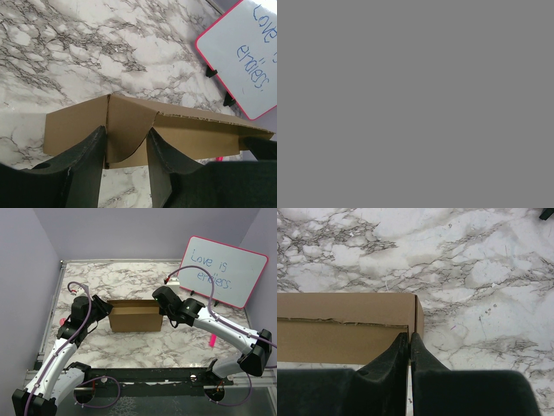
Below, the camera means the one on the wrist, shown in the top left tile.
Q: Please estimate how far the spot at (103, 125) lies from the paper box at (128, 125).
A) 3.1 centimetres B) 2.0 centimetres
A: A
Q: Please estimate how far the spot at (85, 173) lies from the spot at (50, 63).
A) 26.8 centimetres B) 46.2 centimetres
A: A
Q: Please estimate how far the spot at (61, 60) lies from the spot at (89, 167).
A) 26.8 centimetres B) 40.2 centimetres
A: A
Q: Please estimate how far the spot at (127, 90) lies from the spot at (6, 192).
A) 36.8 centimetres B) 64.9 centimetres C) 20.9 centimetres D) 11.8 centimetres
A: A
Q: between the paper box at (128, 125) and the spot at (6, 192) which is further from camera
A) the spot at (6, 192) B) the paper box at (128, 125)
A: B
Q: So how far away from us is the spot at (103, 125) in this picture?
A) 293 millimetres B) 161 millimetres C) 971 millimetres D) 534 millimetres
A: B
